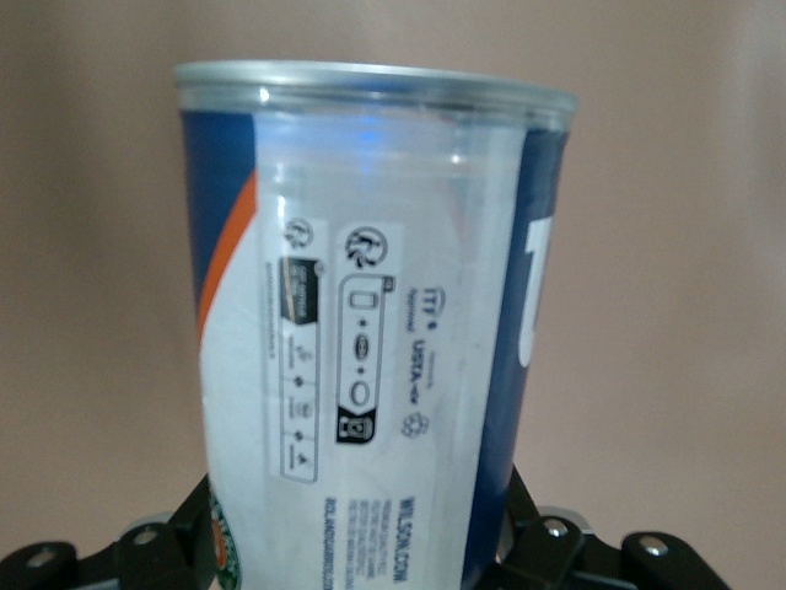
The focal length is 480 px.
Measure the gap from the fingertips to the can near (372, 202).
11.9 cm
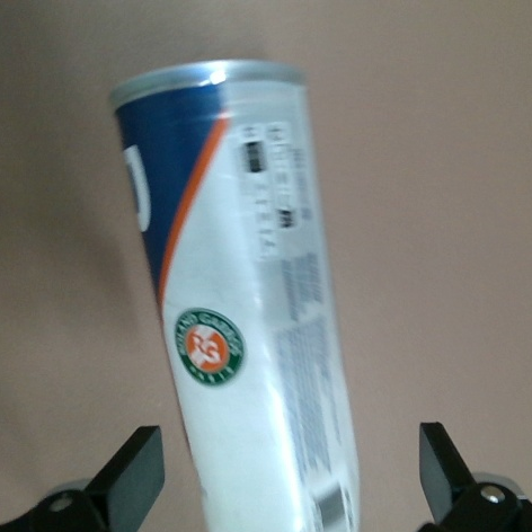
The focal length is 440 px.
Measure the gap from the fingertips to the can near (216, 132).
10.9 cm
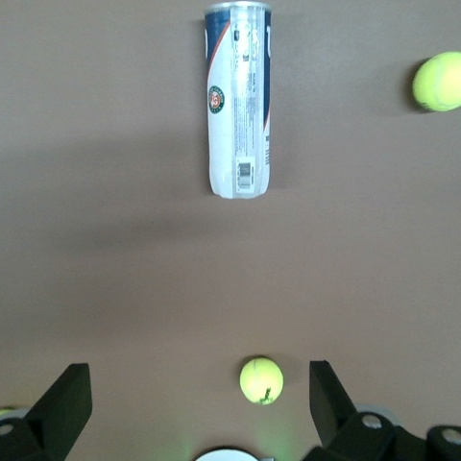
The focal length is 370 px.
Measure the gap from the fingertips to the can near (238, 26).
35.1 cm
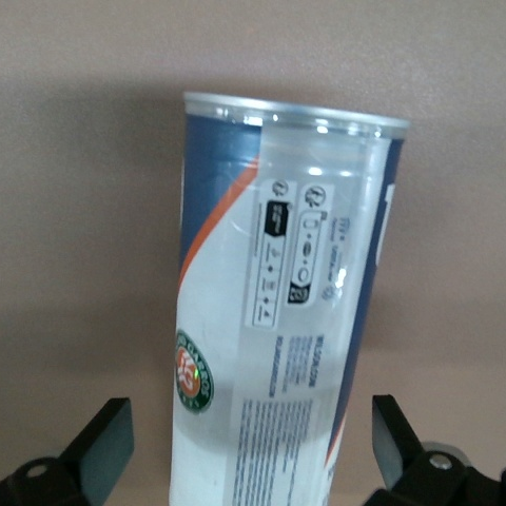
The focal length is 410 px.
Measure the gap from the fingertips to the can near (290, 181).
9.6 cm
